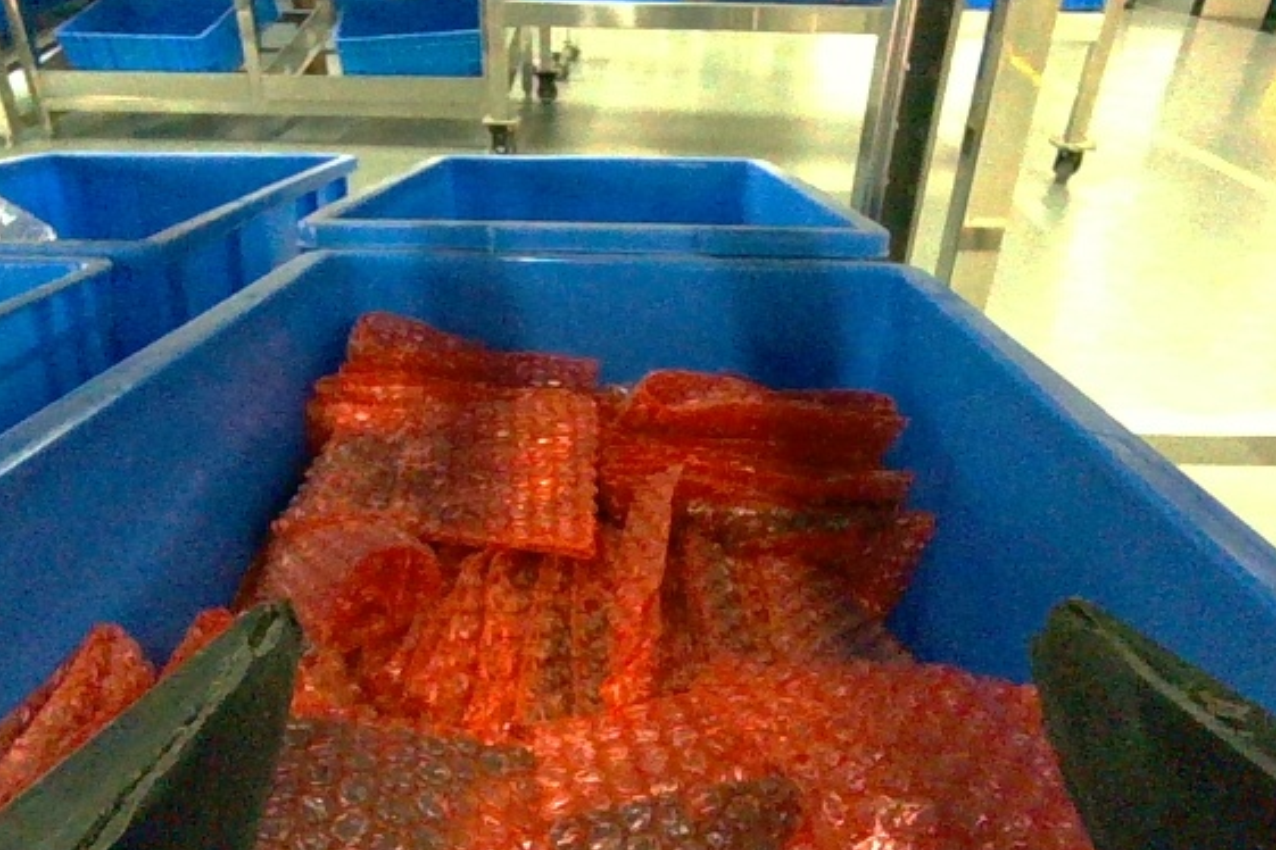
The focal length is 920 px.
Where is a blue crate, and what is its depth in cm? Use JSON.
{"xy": [465, 203], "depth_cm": 94.2}
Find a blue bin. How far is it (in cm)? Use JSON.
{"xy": [192, 226], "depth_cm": 59.7}
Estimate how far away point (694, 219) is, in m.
0.959
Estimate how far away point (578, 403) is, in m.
0.458
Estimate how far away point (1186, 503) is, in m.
0.242
